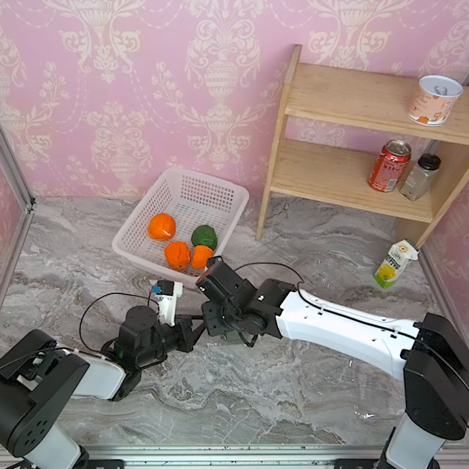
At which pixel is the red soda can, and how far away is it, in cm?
(386, 172), 89.8 cm
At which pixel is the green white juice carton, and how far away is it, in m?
(400, 254), 0.935 m
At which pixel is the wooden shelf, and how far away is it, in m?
(390, 178), 0.904 m
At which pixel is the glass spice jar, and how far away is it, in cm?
(416, 186), 89.8 cm
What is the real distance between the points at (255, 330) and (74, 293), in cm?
58.2
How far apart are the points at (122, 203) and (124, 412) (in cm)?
61.8
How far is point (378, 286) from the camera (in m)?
1.037
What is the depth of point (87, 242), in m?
1.124
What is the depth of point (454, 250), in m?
1.079
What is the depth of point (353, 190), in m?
0.956
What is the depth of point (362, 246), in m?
1.119
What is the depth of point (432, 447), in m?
0.552
